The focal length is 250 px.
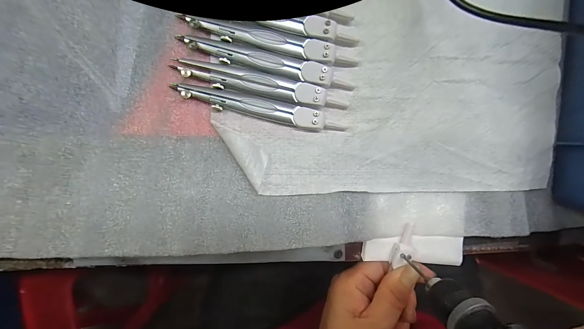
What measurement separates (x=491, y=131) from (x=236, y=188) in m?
0.211

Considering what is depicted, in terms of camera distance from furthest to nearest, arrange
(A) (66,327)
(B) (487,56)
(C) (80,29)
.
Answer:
(A) (66,327) > (B) (487,56) > (C) (80,29)

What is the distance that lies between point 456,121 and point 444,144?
2.1cm

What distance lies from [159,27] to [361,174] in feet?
0.597

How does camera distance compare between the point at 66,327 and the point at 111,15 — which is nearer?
the point at 111,15

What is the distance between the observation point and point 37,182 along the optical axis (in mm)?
170

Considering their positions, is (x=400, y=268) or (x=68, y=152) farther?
(x=400, y=268)

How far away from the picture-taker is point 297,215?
0.576 ft

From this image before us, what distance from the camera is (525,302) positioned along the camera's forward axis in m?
0.317

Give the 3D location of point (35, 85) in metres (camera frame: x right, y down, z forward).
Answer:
(-0.176, -0.054, 0.171)

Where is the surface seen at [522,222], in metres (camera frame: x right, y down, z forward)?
(0.192, 0.048, 0.207)

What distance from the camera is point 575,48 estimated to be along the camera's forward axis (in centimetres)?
20.4

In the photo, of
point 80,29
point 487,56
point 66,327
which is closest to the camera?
point 80,29

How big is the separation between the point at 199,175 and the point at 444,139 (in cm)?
19.4

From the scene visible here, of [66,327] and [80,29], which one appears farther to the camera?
[66,327]

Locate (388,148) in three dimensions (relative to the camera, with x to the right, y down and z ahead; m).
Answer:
(0.078, -0.013, 0.201)

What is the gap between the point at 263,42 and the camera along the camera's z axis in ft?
0.592

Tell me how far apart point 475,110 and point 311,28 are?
14.9 centimetres

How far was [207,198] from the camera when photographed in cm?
17.0

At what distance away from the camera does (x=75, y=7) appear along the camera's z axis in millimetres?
168

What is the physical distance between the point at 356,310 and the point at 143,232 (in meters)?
0.166

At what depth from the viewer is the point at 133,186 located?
171 millimetres

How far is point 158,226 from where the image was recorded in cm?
16.3
